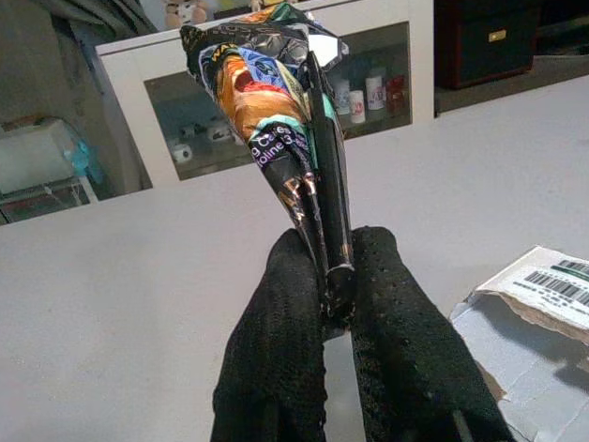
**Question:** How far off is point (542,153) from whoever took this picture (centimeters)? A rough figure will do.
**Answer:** It's 38 centimeters away.

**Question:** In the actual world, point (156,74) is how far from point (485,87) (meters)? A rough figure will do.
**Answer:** Just about 0.79 meters.

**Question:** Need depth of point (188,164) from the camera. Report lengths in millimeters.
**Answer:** It's about 862 millimeters away.

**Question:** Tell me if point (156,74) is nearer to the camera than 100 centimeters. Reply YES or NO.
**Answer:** YES.

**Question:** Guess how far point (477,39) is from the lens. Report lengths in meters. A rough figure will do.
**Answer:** Its depth is about 0.90 meters.

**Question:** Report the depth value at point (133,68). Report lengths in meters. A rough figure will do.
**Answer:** It's 0.75 meters away.

